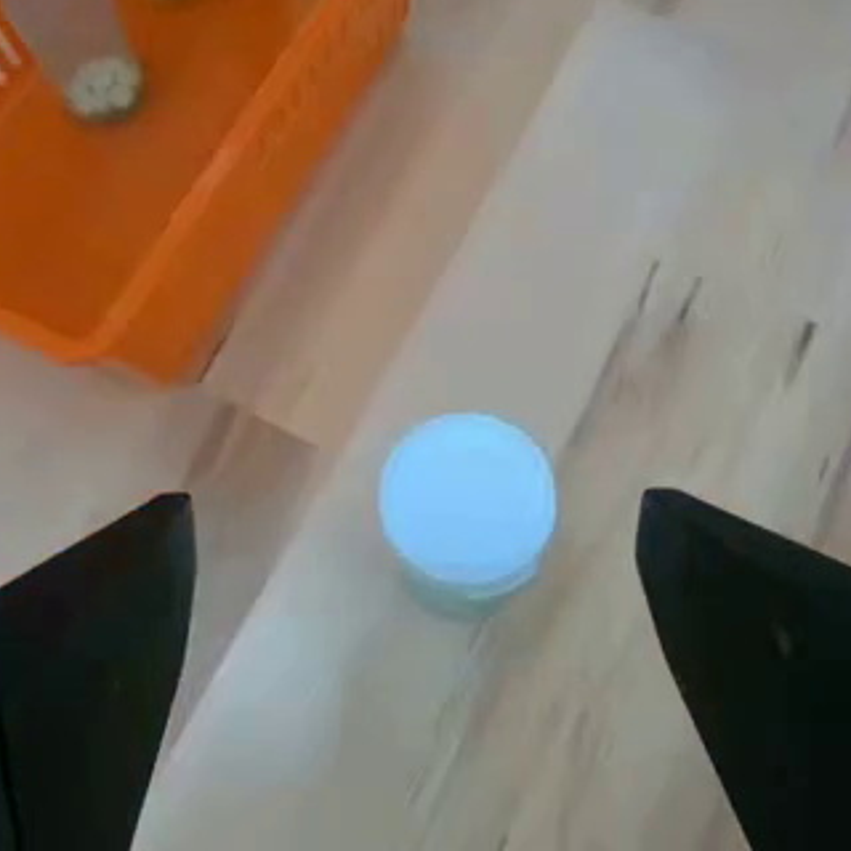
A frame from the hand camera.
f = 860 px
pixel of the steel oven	Steel oven not found
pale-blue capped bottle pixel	x=466, y=511
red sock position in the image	Can't see any red sock
